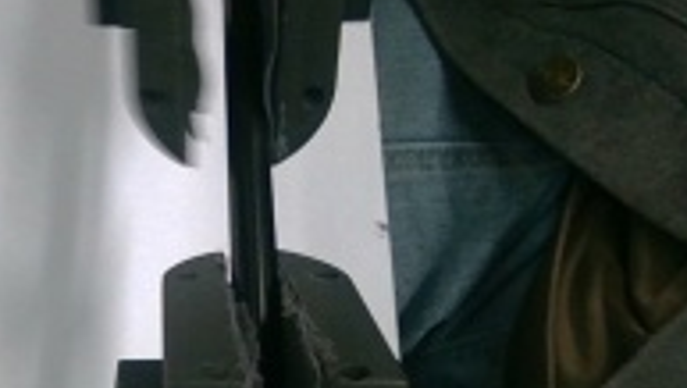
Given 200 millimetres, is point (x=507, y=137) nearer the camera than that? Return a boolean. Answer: False
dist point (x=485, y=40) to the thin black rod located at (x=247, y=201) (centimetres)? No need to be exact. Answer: About 25 centimetres.
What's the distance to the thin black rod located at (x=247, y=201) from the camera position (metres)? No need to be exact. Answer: About 0.09 metres.
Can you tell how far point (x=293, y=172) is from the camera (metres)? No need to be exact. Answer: About 0.19 metres.
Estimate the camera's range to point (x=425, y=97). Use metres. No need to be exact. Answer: About 0.33 metres.
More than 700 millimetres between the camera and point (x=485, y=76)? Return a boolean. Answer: False
